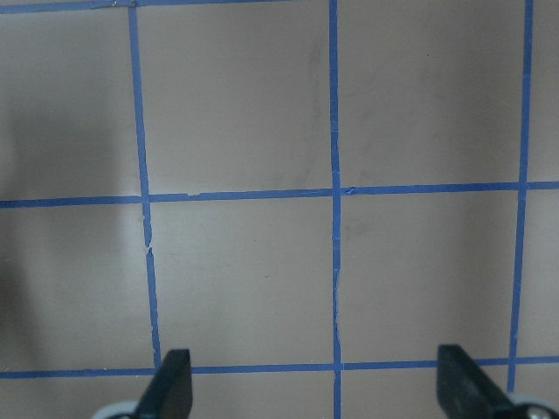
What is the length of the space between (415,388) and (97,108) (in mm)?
556

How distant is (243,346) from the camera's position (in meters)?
0.544

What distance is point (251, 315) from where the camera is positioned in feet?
1.767

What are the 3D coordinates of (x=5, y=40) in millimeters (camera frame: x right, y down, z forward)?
(-338, -210, 495)

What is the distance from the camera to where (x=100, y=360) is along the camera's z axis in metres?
0.549

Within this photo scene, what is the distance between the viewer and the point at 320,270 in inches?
20.84

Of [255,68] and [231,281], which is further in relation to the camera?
[231,281]

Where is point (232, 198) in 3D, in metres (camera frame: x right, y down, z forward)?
(-0.061, -0.016, 0.518)

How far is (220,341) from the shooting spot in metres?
0.544

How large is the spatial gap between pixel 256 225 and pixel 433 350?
0.291 metres

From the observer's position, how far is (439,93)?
1.633ft

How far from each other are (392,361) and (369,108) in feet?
1.101

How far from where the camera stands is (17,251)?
0.530 meters

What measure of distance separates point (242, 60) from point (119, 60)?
151 millimetres

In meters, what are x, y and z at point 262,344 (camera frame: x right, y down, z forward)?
(-0.024, 0.179, 0.544)

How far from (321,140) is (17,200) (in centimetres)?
39.9

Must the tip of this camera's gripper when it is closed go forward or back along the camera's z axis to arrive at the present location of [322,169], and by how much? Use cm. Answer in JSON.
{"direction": "forward", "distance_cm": 35.1}

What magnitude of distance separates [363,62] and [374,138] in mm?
93

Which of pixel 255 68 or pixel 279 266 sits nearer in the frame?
pixel 255 68

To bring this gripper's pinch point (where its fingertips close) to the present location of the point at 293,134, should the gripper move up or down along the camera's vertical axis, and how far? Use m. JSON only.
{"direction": "up", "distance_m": 0.153}

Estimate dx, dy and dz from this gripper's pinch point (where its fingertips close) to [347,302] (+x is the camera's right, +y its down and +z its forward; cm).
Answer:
(7.6, 6.3, 37.5)

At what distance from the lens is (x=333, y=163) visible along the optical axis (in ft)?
1.675

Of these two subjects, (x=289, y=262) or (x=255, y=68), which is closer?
(x=255, y=68)

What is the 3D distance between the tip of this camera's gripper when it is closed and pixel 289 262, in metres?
0.368

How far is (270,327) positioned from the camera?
1.773ft
